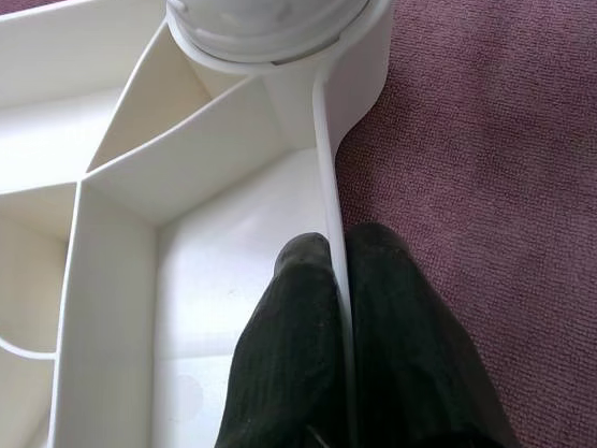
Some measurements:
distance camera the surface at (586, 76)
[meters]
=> 0.123
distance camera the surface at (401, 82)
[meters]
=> 0.135
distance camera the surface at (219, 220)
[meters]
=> 0.134
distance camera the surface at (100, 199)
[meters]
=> 0.126
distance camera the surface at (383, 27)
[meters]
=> 0.097
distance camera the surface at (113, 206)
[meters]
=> 0.129
